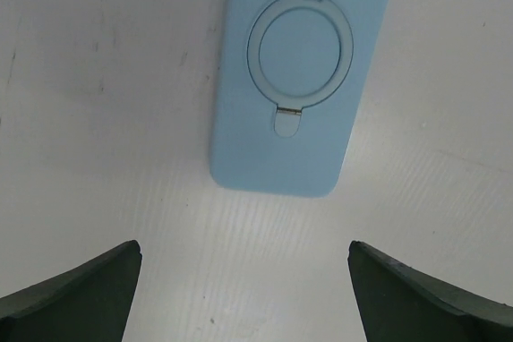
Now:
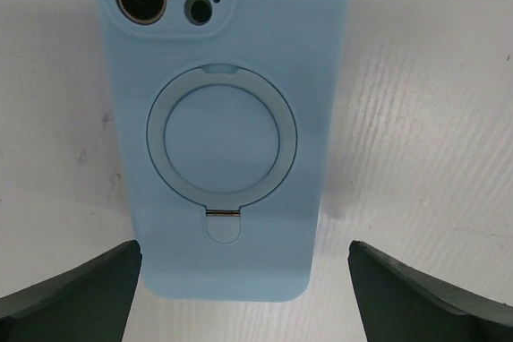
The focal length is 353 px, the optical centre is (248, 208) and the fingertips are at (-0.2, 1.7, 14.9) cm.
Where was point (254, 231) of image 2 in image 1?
[308, 130]
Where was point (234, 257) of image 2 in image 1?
[288, 151]
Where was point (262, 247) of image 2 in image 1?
[311, 144]
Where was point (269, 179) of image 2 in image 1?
[327, 87]
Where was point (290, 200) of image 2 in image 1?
[338, 106]
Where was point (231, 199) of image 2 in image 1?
[297, 100]
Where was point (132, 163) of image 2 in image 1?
[234, 59]
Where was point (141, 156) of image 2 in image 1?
[240, 55]
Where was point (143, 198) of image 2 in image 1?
[233, 91]
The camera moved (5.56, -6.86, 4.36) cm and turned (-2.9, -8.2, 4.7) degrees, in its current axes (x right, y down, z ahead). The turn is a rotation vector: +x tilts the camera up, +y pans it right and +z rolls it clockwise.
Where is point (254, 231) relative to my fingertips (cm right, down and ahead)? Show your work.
In image 1: (308, 130)
Lens distortion: small
With the camera's turn undone = (308, 130) rotated by (2.9, 8.2, -4.7) degrees = (355, 101)
Shift in y = 101 - 231 = -130 px
Pixels from centre = 101 - 208 = -107 px
Depth = (focal length * move down - pixels from centre * move ahead) / shift = (353 * (-6.86) - (-107) * 4.36) / (-130) = (-2421.58 - (-466.52)) / (-130) = -1955.06 / (-130) = 15.0 cm
Right of the camera = (x - centre x) * depth / focal length = (254 - 248) * 15.0 / 353 = 0.3 cm
Down from the camera = (y - centre y) * depth / focal length = (231 - 208) * 15.0 / 353 = 1.0 cm
From the fingertips = (right, down, depth) - fingertips = (0.3, 1.0, 15.0) - (-0.2, 1.7, 14.9) = (0.5, -0.7, 0.1) cm
Between the fingers? maybe
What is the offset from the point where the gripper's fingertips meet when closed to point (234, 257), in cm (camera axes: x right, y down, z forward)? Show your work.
In image 1: (288, 151)
Lens distortion: small
With the camera's turn undone = (288, 151) rotated by (2.9, 8.2, -4.7) degrees = (335, 125)
Shift in y = 125 - 257 = -132 px
Pixels from centre = 125 - 208 = -83 px
Depth = (focal length * move down - pixels from centre * move ahead) / shift = (353 * (-6.86) - (-83) * 4.36) / (-132) = (-2421.58 - (-361.88)) / (-132) = -2059.7 / (-132) = 15.6 cm
Right of the camera = (x - centre x) * depth / focal length = (234 - 248) * 15.6 / 353 = -0.6 cm
Down from the camera = (y - centre y) * depth / focal length = (257 - 208) * 15.6 / 353 = 2.2 cm
From the fingertips = (right, down, depth) - fingertips = (-0.6, 2.2, 15.6) - (-0.2, 1.7, 14.9) = (-0.4, 0.5, 0.7) cm
Between the fingers? yes
